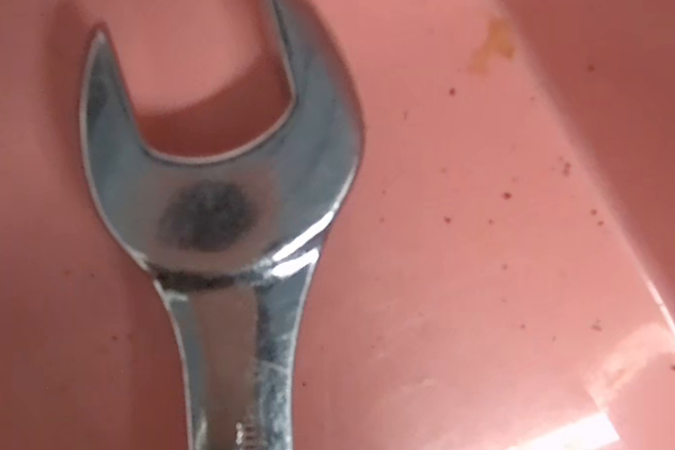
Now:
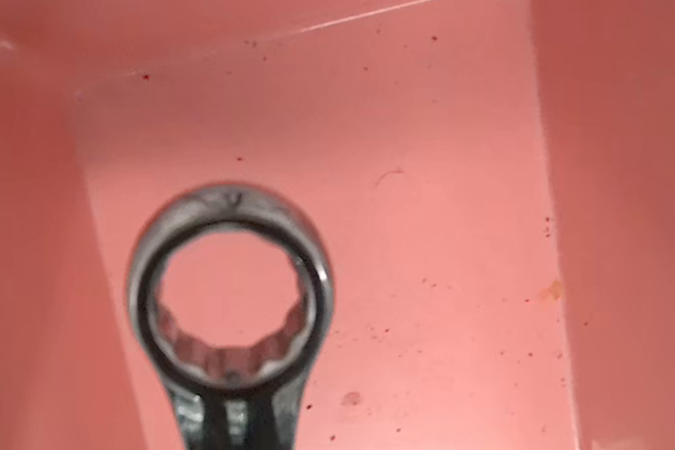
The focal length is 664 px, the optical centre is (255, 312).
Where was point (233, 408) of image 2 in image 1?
moved
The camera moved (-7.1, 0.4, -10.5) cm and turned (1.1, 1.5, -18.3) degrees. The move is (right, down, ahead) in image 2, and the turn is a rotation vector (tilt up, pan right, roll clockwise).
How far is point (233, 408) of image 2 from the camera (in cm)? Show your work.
Match in image 1: it moved, so can't triangulate
Estimated depth ~ 7.8 cm
